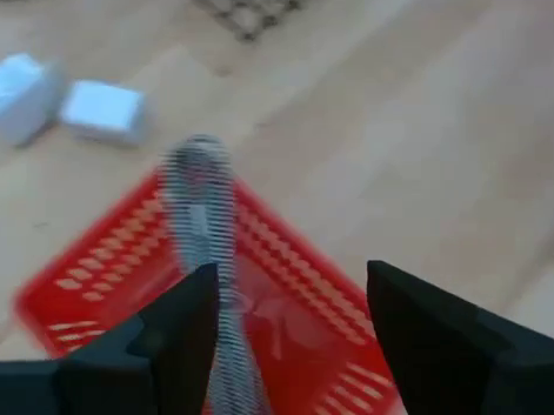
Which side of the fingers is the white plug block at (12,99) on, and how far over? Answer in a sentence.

The lateral move that lines the hand up with the white plug block at (12,99) is 0.157m to the left.

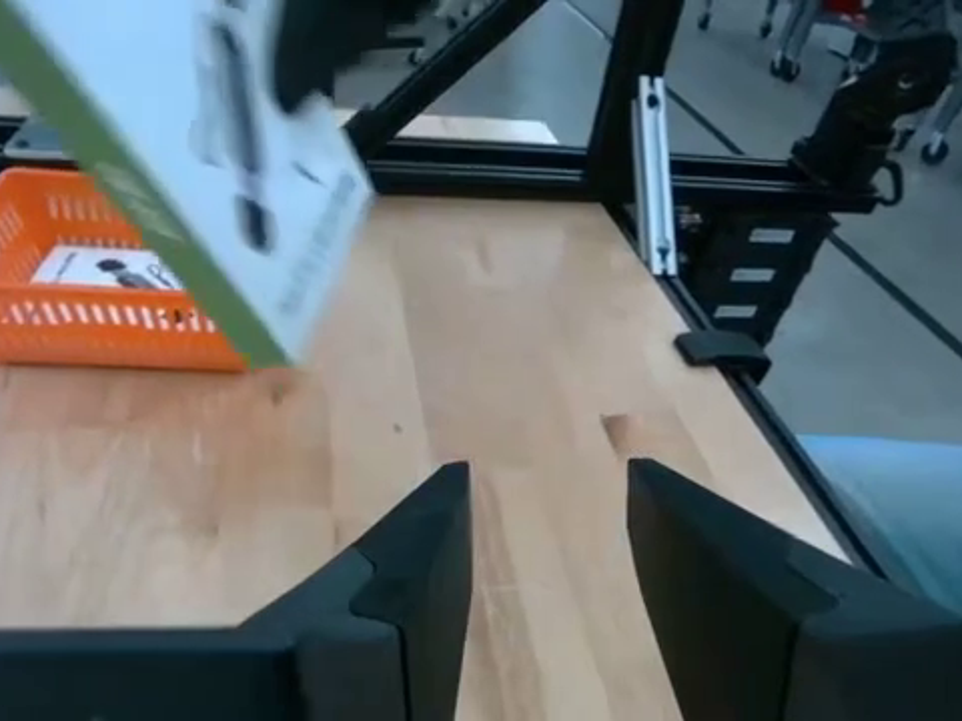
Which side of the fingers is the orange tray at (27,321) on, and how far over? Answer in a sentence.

The lateral move that lines the hand up with the orange tray at (27,321) is 0.222m to the left.

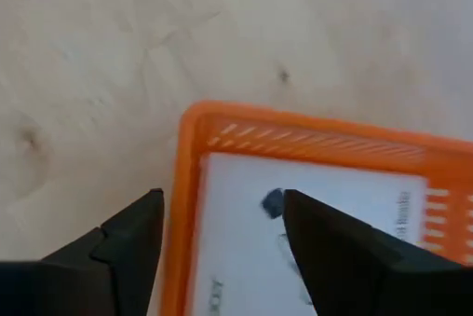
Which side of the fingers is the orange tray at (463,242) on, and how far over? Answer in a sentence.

The lateral move that lines the hand up with the orange tray at (463,242) is 0.140m to the right.

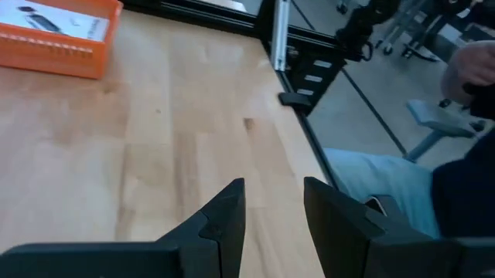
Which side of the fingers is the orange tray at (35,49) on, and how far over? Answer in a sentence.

The lateral move that lines the hand up with the orange tray at (35,49) is 0.233m to the left.

